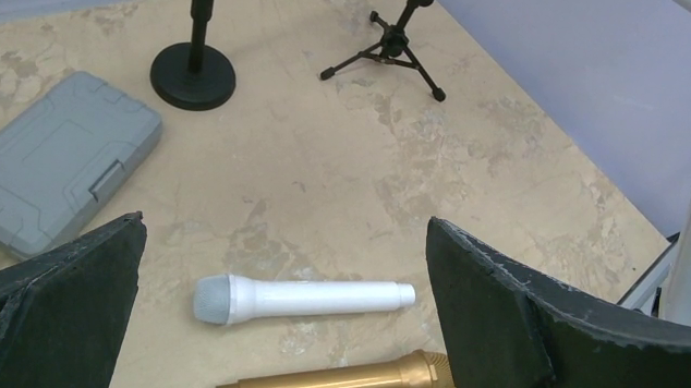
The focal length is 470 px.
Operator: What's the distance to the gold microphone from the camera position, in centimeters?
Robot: Around 44.1cm.
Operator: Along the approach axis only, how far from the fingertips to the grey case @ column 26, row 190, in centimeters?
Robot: Around 17.9cm.
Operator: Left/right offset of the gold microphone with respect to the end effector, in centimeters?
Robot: 10.3cm to the right.
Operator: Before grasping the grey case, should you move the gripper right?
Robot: No.
